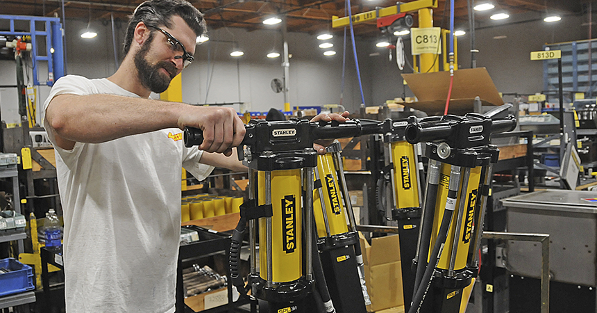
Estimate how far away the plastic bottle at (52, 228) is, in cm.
360.9
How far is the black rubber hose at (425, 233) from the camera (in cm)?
138.1
